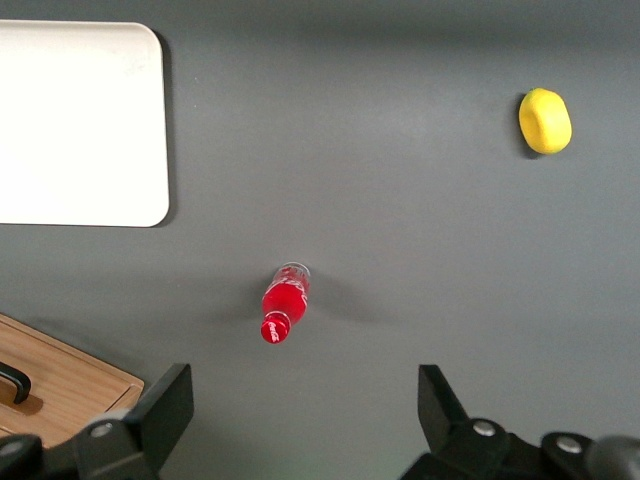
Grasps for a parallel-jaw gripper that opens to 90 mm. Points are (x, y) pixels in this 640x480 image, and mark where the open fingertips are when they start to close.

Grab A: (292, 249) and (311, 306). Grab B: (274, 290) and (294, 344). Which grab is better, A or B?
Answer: B

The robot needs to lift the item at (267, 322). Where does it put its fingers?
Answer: [[244, 320], [309, 307]]

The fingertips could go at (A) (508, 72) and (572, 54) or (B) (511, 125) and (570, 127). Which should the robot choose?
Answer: B

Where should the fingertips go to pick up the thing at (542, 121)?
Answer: [[506, 110], [563, 91]]

